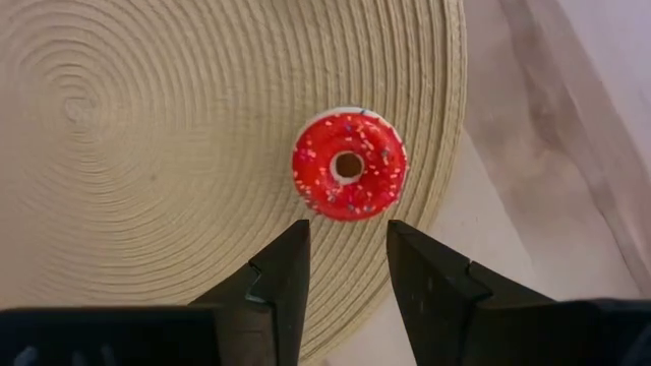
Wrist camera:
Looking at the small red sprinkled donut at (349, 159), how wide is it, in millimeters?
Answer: ~47 millimeters
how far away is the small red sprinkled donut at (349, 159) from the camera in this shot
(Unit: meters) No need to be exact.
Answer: ~0.14 meters
